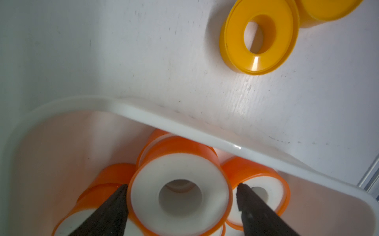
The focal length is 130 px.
[INFO] distance from fingertips to the orange-rimmed roll at pixel (180, 166): 23 mm
